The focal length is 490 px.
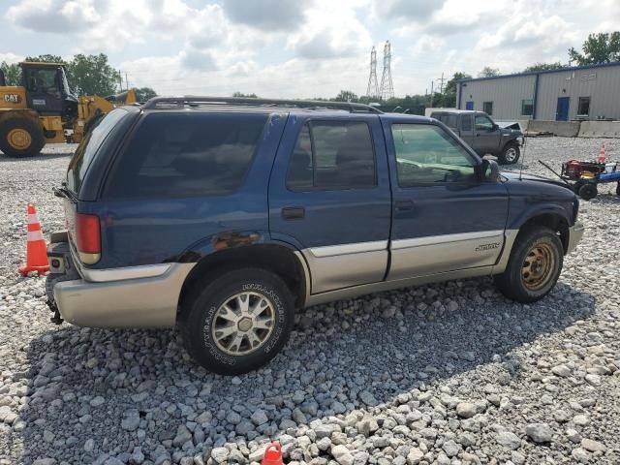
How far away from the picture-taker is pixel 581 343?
408cm

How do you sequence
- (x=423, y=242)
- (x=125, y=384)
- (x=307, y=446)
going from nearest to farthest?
(x=307, y=446) < (x=125, y=384) < (x=423, y=242)

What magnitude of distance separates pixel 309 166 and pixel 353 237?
64 centimetres

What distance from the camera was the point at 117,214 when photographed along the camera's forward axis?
9.87ft

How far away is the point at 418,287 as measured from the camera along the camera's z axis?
5180 mm

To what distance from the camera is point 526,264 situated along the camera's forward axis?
482cm

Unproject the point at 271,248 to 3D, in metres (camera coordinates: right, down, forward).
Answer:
(-0.27, 0.11, 3.51)

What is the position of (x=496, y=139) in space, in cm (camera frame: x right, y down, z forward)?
(620, -311, 1641)

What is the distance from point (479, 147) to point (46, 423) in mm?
15649

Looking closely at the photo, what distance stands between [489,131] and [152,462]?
15.9m

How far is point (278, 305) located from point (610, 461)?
2199 mm

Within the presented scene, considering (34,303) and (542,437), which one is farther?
(34,303)

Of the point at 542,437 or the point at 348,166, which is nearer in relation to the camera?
the point at 542,437

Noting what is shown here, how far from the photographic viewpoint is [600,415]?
10.2 feet

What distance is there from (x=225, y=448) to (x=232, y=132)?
200cm

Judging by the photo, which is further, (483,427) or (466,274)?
(466,274)

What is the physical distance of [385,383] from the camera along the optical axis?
11.4 feet

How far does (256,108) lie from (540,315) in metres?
3.20

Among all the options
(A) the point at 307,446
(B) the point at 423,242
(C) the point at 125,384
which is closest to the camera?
(A) the point at 307,446

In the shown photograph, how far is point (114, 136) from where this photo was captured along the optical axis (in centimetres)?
314

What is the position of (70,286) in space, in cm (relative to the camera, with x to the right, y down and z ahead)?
(-150, 34, 309)

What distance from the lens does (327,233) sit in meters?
3.64

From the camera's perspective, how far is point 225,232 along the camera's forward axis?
3285 millimetres
